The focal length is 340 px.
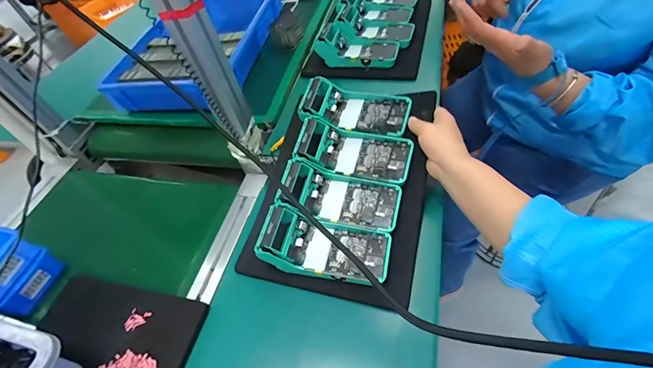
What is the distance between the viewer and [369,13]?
2.760 ft

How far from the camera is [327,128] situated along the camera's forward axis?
53.0 cm

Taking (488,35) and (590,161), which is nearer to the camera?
(488,35)

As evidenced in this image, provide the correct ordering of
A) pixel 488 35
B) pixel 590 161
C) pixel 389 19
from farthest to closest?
pixel 389 19
pixel 590 161
pixel 488 35

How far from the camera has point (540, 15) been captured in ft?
1.786

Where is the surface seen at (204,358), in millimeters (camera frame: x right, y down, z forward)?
(-155, 221, 424)

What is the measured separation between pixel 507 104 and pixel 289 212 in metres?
0.512

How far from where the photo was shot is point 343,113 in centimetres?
58.0

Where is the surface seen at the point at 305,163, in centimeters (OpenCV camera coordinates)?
(-3.2, -3.0, 50.4)

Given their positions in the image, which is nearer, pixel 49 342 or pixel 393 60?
pixel 49 342

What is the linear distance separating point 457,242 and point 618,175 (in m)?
0.333

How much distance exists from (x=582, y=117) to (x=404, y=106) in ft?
0.809

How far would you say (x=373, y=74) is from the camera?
0.715 metres

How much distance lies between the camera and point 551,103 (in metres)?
0.494

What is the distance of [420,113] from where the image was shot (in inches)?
21.18

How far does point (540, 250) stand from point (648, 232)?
0.447 feet

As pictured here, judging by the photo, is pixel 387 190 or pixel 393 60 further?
pixel 393 60

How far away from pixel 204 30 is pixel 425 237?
41.0cm

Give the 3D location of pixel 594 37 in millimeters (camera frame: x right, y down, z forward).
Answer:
(384, -210, 481)

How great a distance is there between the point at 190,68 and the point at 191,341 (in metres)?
0.363

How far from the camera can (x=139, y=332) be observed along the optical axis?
45.7cm

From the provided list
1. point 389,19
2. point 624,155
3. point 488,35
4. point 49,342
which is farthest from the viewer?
point 389,19

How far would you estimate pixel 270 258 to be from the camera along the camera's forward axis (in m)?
0.442
